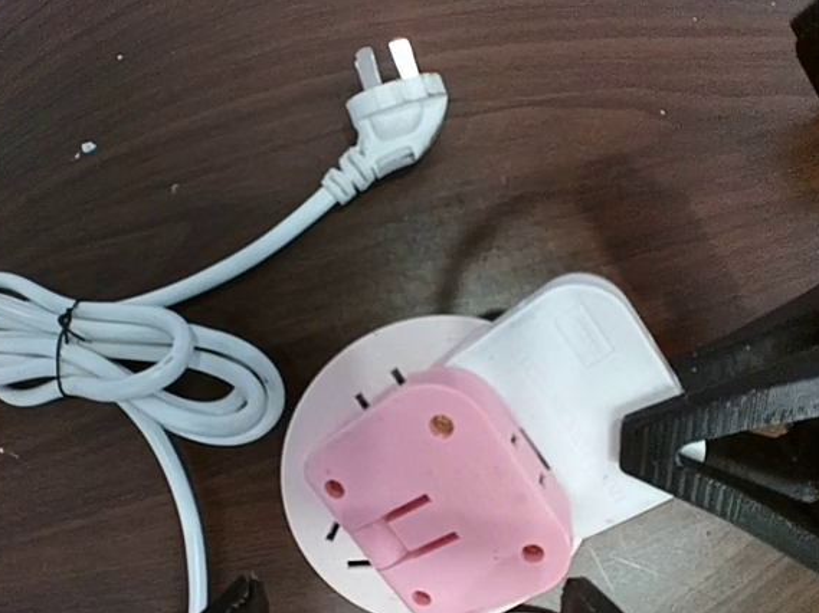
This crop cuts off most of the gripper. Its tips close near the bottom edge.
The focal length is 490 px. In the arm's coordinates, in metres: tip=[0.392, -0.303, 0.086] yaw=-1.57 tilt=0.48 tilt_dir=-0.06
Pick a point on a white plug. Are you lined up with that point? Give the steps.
White plug: pixel (397, 115)
Going straight down, the gripper lands at: (410, 567)
Offset right in the image ≈ -0.004 m
Offset up in the image ≈ 0.136 m
Image right, in the arm's axes = (cos(yaw), sin(yaw)) = (cos(-1.57), sin(-1.57)) = (0.001, -1.000)
Image up, in the arm's axes = (-sin(yaw), cos(yaw)) = (1.000, 0.001)
Move = offset right × image right + offset up × image up = -0.004 × (0.001, -1.000) + 0.136 × (1.000, 0.001) = (0.136, 0.004) m
Target = tip + move = (0.392, -0.303) + (0.136, 0.004) = (0.528, -0.299) m
Distance to move = √(0.136² + 0.004²) = 0.136 m
Lined up (within 0.02 m)? 0.136 ≥ 0.02, so no
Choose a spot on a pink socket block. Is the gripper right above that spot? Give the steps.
Pink socket block: pixel (435, 482)
Going straight down, the gripper lands at: (410, 567)
Offset right in the image ≈ 0.005 m
Offset up in the image ≈ 0.024 m
Image right, in the arm's axes = (cos(yaw), sin(yaw)) = (cos(-1.57), sin(-1.57)) = (0.001, -1.000)
Image up, in the arm's axes = (-sin(yaw), cos(yaw)) = (1.000, 0.001)
Move = offset right × image right + offset up × image up = 0.005 × (0.001, -1.000) + 0.024 × (1.000, 0.001) = (0.024, -0.005) m
Target = tip + move = (0.392, -0.303) + (0.024, -0.005) = (0.416, -0.308) m
Distance to move = √(0.024² + (-0.005)²) = 0.025 m
Lined up (within 0.02 m)? 0.025 ≥ 0.02, so no
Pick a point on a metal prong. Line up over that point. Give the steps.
Metal prong: pixel (364, 62)
Going straight down, the gripper lands at: (410, 567)
Offset right in the image ≈ -0.016 m
Offset up in the image ≈ 0.156 m
Image right, in the arm's axes = (cos(yaw), sin(yaw)) = (cos(-1.57), sin(-1.57)) = (0.001, -1.000)
Image up, in the arm's axes = (-sin(yaw), cos(yaw)) = (1.000, 0.001)
Move = offset right × image right + offset up × image up = -0.016 × (0.001, -1.000) + 0.156 × (1.000, 0.001) = (0.156, 0.016) m
Target = tip + move = (0.392, -0.303) + (0.156, 0.016) = (0.548, -0.287) m
Distance to move = √(0.156² + 0.016²) = 0.157 m
Lined up before the move (within 0.02 m)? 0.157 ≥ 0.02, so no
